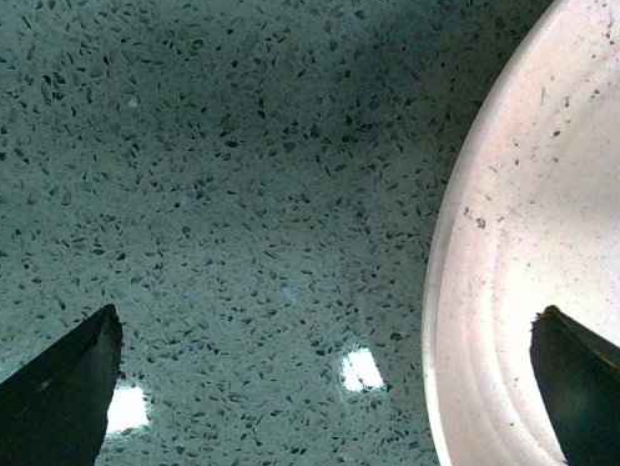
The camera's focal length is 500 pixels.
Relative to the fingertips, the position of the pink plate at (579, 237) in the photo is higher.
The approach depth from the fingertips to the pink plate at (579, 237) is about 4.2 centimeters.
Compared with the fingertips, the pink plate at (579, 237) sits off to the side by 7.6 centimeters to the right.
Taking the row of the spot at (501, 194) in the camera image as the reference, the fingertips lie below it.
